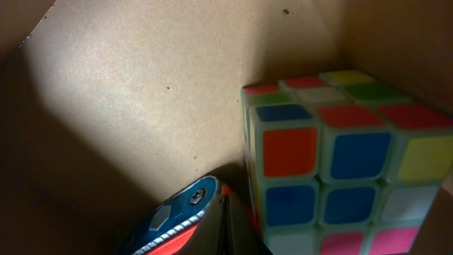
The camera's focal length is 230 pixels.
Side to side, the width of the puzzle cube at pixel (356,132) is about 1.9 cm.
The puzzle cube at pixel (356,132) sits 6.4 cm from the camera.
